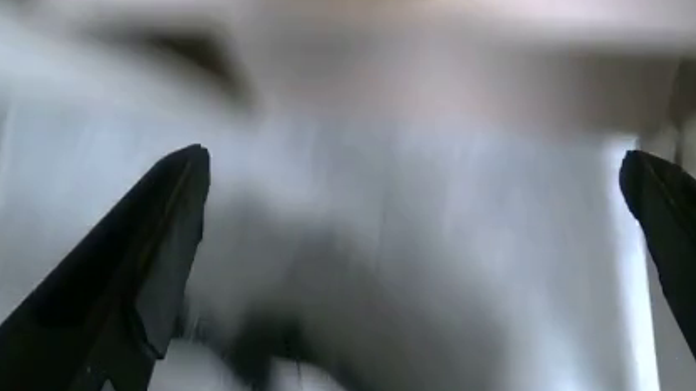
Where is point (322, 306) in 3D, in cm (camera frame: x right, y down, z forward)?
(-3.1, 13.8, 68.9)

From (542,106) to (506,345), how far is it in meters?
0.290

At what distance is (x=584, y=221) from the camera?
61.9 centimetres

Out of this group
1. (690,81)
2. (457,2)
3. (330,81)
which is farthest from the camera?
(330,81)

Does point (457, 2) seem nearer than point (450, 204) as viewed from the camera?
Yes

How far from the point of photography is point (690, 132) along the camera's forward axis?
1.241ft

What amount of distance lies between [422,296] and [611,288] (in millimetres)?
218

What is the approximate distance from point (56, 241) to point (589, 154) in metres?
0.711

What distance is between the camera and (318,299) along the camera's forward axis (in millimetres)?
690

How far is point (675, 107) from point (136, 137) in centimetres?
63.7

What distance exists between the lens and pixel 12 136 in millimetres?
798

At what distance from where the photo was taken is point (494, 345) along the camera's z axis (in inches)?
25.33

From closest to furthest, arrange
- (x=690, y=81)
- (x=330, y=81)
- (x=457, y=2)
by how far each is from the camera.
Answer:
(x=457, y=2) → (x=690, y=81) → (x=330, y=81)

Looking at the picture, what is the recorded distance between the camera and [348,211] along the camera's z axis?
0.681 metres

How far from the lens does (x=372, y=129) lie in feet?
2.210

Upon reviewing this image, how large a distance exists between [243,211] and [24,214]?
0.331 m

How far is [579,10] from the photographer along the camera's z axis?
238 mm

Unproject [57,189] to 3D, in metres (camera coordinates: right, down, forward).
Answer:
(-0.402, -0.009, 0.782)

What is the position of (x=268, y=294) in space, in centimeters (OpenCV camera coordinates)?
(-9.9, 12.5, 70.5)

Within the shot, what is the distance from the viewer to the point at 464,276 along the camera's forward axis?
2.140 ft

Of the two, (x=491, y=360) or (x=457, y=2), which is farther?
(x=491, y=360)

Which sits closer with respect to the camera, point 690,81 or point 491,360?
point 690,81

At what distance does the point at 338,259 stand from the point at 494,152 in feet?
0.754
